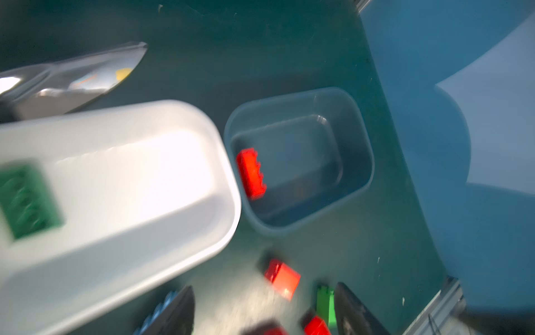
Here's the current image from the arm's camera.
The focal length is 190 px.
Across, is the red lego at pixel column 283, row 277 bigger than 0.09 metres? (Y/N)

N.

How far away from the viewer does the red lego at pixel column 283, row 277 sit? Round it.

Approx. 11 inches.

